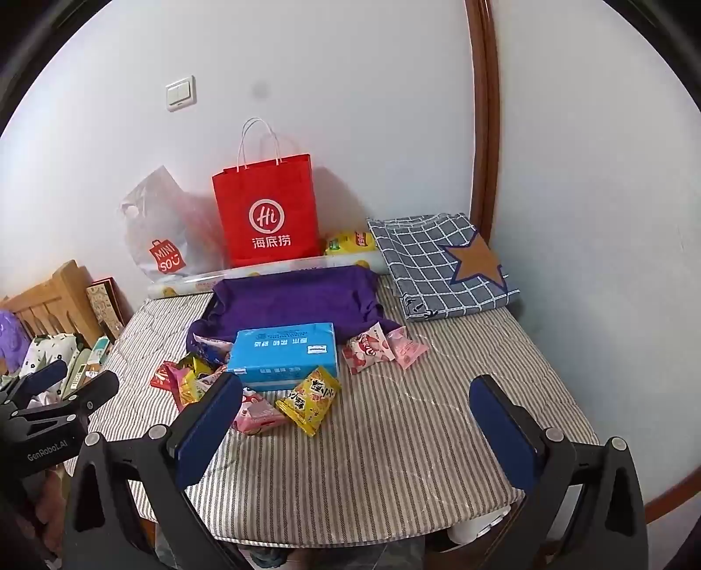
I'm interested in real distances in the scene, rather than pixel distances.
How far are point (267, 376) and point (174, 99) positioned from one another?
2.372 ft

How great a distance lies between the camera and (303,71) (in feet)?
1.545

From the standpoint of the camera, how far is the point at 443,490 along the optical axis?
0.239 m

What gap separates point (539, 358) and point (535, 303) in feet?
0.694

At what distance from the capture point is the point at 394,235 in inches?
24.76

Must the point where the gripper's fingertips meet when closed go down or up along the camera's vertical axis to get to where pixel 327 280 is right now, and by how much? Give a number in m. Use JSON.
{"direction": "up", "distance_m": 0.074}

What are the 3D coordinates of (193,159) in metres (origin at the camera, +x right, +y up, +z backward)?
(-0.427, 0.365, -0.552)

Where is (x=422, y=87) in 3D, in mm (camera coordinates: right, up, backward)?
(171, 537, -520)

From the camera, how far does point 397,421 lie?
32.3cm

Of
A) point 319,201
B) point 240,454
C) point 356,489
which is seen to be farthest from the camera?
point 319,201

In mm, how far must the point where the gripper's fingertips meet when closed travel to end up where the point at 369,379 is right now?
271

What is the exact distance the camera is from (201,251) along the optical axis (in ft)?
1.900

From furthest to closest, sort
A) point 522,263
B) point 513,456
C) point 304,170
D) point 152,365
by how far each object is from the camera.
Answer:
point 522,263
point 304,170
point 152,365
point 513,456

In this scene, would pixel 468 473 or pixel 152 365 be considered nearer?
pixel 468 473

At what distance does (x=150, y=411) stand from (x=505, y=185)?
3.004 ft

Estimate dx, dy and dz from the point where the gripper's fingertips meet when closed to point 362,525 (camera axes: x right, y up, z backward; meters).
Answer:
(0.007, -0.208, -0.084)

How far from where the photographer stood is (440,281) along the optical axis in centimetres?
53.3

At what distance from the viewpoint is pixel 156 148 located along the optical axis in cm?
50.4

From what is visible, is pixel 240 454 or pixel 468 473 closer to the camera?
pixel 468 473

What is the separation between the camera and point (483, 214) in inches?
27.48

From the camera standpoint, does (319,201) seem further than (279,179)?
Yes

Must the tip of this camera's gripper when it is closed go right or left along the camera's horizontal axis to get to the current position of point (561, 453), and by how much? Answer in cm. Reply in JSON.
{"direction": "right", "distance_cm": 5.9}

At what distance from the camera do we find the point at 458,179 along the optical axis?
0.677m

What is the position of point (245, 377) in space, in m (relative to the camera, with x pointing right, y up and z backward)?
(-0.154, -0.111, -0.343)

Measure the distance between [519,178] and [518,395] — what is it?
501 millimetres

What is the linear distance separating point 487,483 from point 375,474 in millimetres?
138

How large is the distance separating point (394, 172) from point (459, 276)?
0.328m
